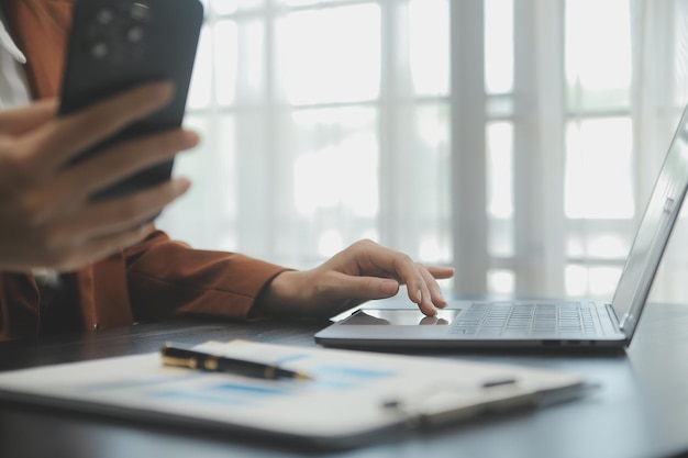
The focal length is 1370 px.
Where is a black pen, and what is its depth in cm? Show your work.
Location: (224, 364)
Opposite edges: (161, 353), (311, 378)
Apparent span = sqrt((311 - 161)^2 + (378 - 353)^2) = 152 px
Physical span: about 9.3 cm
Distance = focal length * physical span / apparent span = 1370 * 9.3 / 152 = 83.8 cm
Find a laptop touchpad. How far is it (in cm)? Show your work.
Location: (400, 317)
Opposite edges: (339, 323), (457, 315)
Apparent span = sqrt((457 - 339)^2 + (323 - 315)^2) = 118 px
Physical span: about 9.5 cm
Distance = focal length * physical span / apparent span = 1370 * 9.5 / 118 = 110.3 cm
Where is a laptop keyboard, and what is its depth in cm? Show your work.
Location: (528, 319)
Opposite edges: (454, 321), (598, 317)
Apparent span = sqrt((598 - 454)^2 + (321 - 317)^2) = 144 px
Physical span: about 11.1 cm
Distance = focal length * physical span / apparent span = 1370 * 11.1 / 144 = 105.6 cm
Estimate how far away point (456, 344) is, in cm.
95.3
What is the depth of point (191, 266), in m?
1.254
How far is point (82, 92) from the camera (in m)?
0.776
